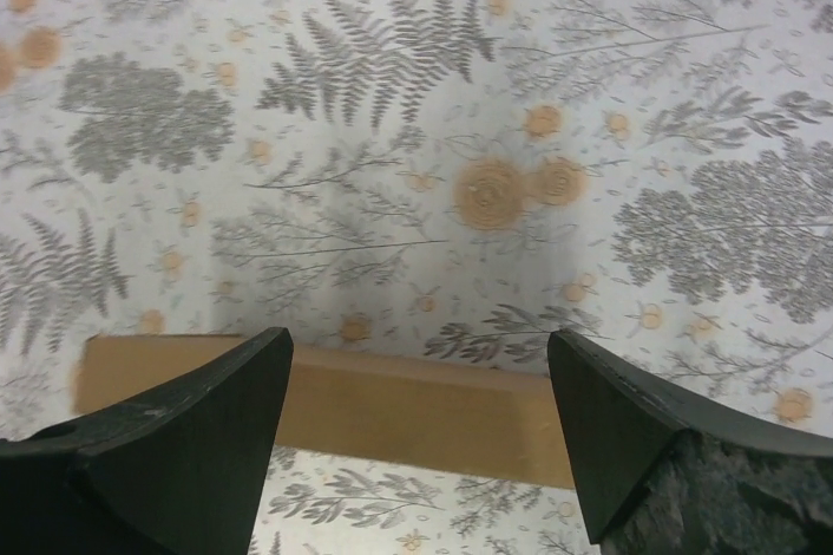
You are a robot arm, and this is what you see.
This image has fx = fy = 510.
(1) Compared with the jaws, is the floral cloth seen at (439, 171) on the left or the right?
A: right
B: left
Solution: A
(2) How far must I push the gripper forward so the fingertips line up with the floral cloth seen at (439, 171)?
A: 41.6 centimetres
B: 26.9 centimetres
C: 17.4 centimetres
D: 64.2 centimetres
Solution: C
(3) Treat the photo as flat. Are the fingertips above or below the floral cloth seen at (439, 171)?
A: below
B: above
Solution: A
